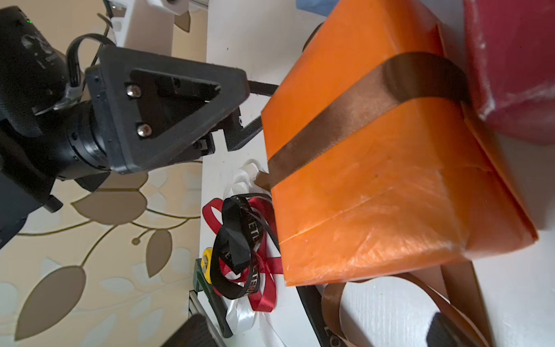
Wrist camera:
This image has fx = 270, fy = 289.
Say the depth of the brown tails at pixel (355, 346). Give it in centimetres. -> I'd estimate 22.7 cm.
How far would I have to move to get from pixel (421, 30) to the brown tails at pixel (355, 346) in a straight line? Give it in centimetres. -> Looks like 22.7 cm.
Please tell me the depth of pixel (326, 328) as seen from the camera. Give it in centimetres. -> The depth is 24.8 cm.
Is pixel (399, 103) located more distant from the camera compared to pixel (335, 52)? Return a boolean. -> False
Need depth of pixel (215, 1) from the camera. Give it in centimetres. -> The camera is 62.2 cm from pixel (215, 1).
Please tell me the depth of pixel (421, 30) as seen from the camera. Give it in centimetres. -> Estimated at 12.0 cm.
